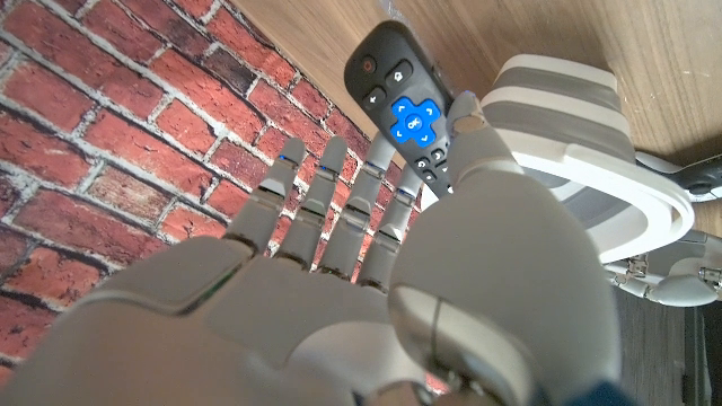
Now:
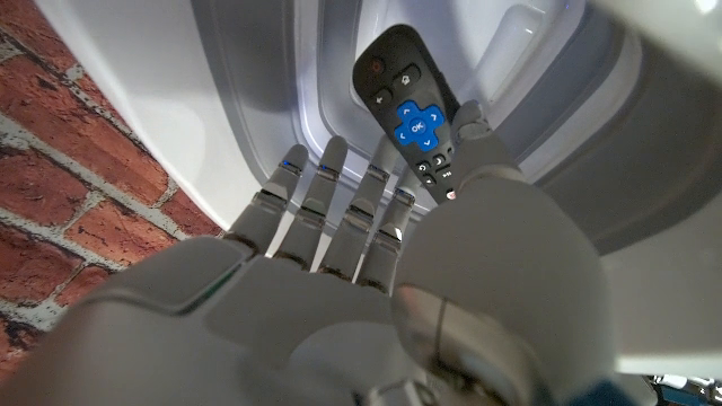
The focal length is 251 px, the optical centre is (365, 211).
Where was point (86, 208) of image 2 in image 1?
[335, 222]
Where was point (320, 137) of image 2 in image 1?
hidden
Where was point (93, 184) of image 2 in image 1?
[335, 209]
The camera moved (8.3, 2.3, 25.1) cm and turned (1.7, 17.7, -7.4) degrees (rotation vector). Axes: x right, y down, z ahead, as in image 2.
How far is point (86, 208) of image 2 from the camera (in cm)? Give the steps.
Match in image 1: (335, 222)
Lens distortion: small
Without the rotation = (335, 222) rotated by (-1.7, -17.7, 7.4) degrees = (249, 221)
Disparity in x = 249 − 86 = 163 px
Pixels from centre = 249 − 365 = -116 px
Depth = (focal length × move right − pixels from centre × move ahead) ÷ disparity = (251 × 8.3 − (-116) × 25.1) ÷ 163 = (2083.3 − (-2911.6)) ÷ 163 = 4994.9 ÷ 163 = 30.6 cm
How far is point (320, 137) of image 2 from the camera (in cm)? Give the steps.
Match in image 1: hidden, so can't triangulate
Depth ≈ 23.1 cm
